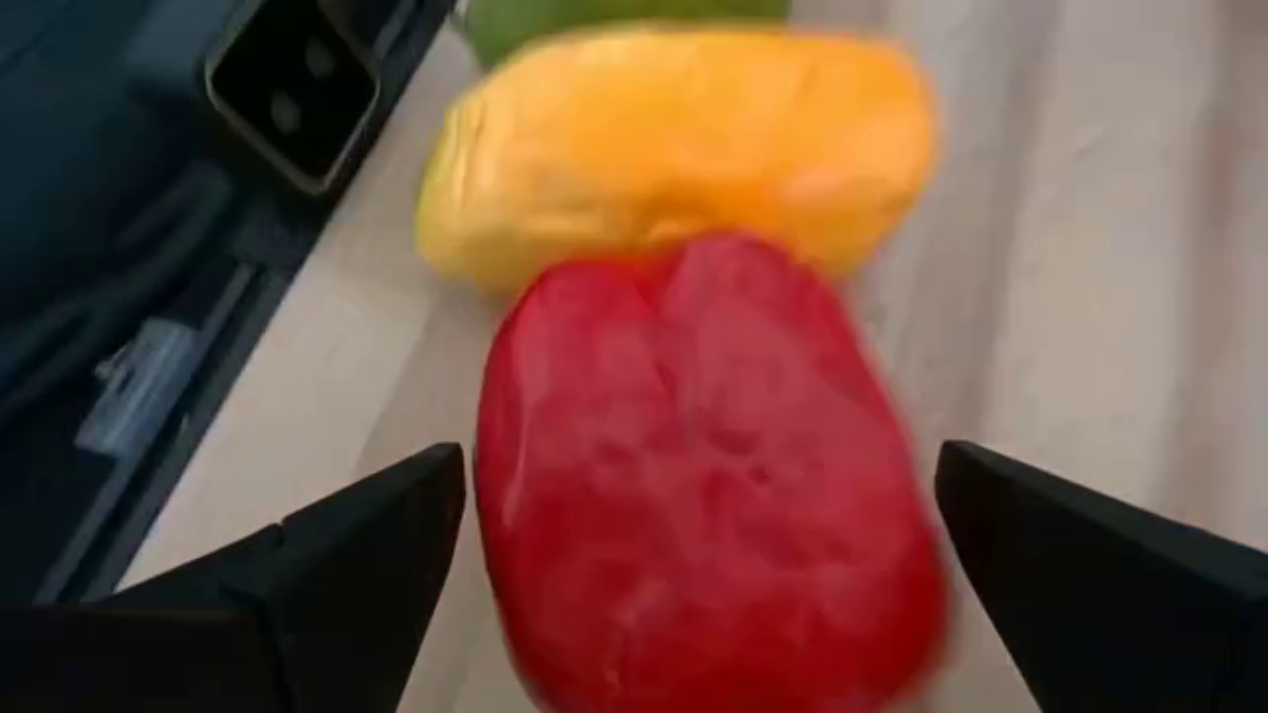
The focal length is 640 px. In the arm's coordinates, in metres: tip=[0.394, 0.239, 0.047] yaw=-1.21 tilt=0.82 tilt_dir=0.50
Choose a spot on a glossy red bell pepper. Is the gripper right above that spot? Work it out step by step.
Glossy red bell pepper: at (692, 466)
Where the gripper would land: (698, 467)
Offset right in the picture: about 0.000 m
Offset up in the picture: about -0.005 m
Picture right, in the arm's axes = (cos(yaw), sin(yaw)) = (cos(-1.21), sin(-1.21)) = (0.353, -0.936)
Picture up, in the arm's axes = (-sin(yaw), cos(yaw)) = (0.936, 0.353)
Move = offset right * picture right + offset up * picture up = 0.000 * (0.353, -0.936) + (-0.005) * (0.936, 0.353) = (-0.005, -0.002) m
Goal = tip + move = (0.394, 0.239) + (-0.005, -0.002) = (0.389, 0.237) m
Distance to move = sqrt((-0.005)^2 + (-0.002)^2) = 0.005 m
Lined up (within 0.02 m)? 0.005 < 0.02, so yes
